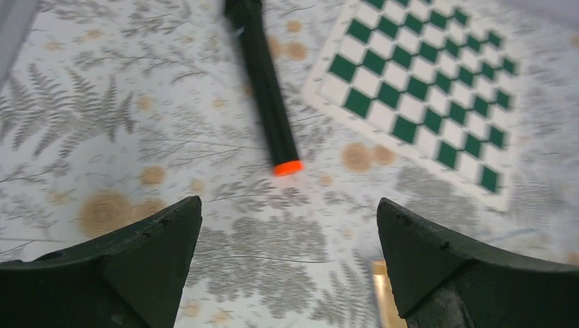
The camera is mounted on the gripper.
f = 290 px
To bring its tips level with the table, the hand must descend 171 millimeters.
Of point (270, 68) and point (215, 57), point (215, 57) is lower.
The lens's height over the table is 315 millimeters.
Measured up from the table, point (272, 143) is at 23 millimeters.
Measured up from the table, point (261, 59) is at 35 millimeters.
